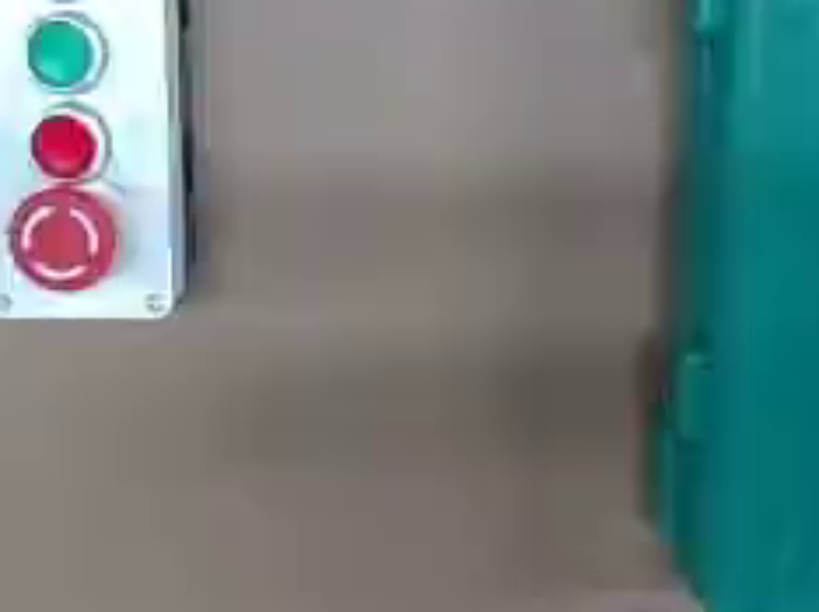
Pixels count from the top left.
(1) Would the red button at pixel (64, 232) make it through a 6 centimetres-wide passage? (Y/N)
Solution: Y
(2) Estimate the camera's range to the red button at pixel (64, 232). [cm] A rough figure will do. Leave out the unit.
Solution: 49
